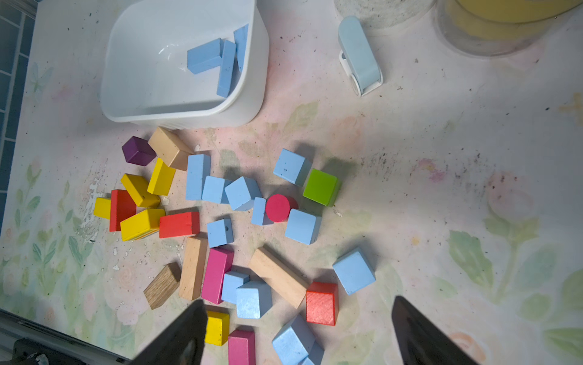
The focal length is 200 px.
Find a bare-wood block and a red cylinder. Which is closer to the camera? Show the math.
Bare-wood block: pixel (170, 148), depth ≈ 29.3 cm
Red cylinder: pixel (279, 207), depth ≈ 22.9 cm
Comparison: 22.9 < 29.3
Closer to the camera: red cylinder
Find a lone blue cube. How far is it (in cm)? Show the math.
Position in the image: (354, 271)
Opposite edges: (339, 279), (367, 263)
Apparent size = √((367 - 339)² + (279 - 263)²) = 32 px
Actual size ≈ 3.0 cm
Depth = focal length × actual size / apparent size = 200 × 3.0 / 32 = 18.8 cm
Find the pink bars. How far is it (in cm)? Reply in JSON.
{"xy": [216, 274], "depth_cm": 26.4}
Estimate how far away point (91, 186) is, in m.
0.39
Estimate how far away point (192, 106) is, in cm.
32.6
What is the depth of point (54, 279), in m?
0.40
